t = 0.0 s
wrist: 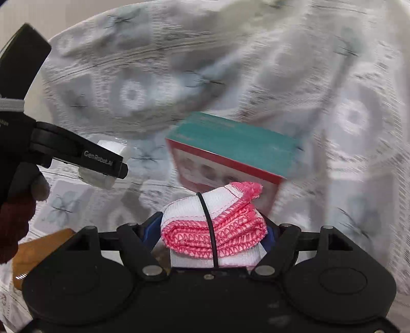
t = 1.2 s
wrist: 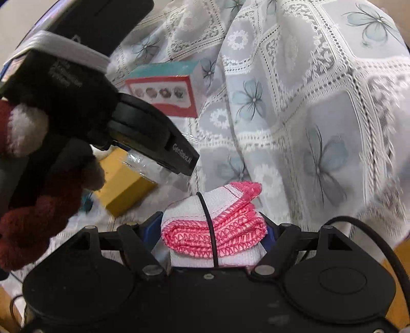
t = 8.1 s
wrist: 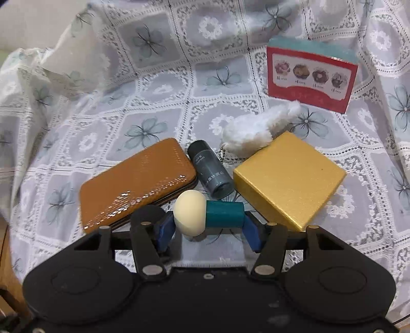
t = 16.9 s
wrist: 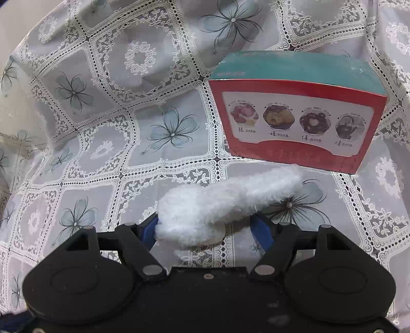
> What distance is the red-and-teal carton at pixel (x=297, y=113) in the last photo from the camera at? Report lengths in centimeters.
Approximately 13.0 centimetres.
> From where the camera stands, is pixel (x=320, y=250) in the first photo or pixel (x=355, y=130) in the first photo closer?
Closer: pixel (x=320, y=250) in the first photo
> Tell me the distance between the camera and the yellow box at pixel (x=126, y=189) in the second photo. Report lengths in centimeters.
Roughly 22.9 centimetres from the viewpoint.
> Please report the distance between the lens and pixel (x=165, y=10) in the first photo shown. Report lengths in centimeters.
Looks like 18.6 centimetres.
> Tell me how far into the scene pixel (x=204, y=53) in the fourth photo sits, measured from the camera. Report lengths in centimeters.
Depth: 19.6 centimetres.
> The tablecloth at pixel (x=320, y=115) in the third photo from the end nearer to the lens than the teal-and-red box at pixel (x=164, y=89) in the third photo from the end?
Yes
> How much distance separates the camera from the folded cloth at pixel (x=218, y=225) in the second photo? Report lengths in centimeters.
It's 10.1 centimetres away.
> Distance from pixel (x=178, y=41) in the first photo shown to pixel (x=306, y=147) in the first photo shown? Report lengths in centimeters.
Roughly 22.9 centimetres.
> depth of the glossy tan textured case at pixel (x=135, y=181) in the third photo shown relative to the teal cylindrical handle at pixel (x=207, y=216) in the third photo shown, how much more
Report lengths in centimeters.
It's 7.3 centimetres deeper.
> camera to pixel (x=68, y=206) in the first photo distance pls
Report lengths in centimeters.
Approximately 24.2 centimetres.
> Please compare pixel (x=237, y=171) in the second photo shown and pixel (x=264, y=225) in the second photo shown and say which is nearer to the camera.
Pixel (x=264, y=225) in the second photo shown is nearer.
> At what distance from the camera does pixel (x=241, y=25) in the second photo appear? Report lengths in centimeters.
I'd estimate 28.4 centimetres.
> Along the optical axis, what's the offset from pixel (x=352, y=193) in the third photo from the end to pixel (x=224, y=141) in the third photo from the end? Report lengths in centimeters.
It's 19.6 centimetres farther away.
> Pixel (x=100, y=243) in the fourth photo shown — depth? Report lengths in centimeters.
I'd say 7.8 centimetres.
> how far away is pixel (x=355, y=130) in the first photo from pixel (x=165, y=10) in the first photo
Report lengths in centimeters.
Straight line: 27.8 centimetres.
